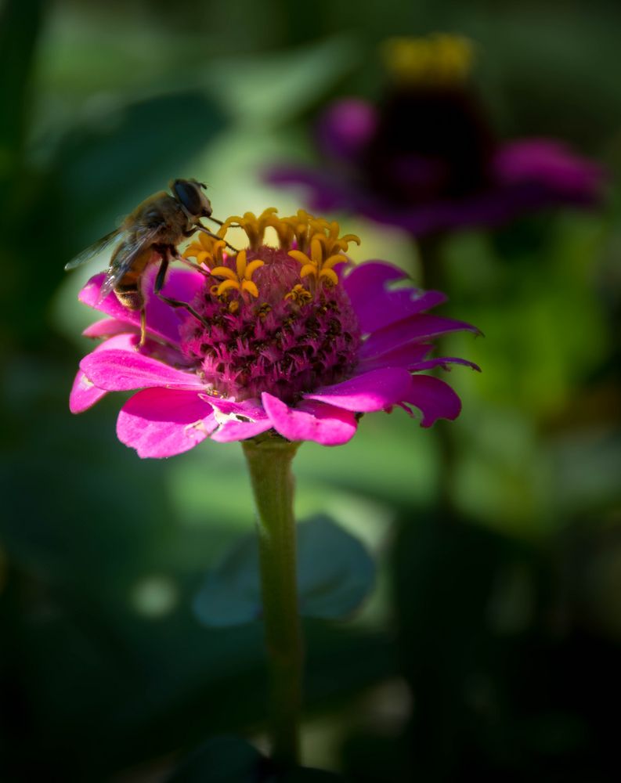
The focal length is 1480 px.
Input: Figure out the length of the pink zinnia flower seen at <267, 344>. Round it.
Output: 4 cm
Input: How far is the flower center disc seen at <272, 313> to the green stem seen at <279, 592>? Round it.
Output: 3 cm
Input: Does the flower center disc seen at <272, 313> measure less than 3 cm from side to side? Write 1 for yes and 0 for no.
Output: 1
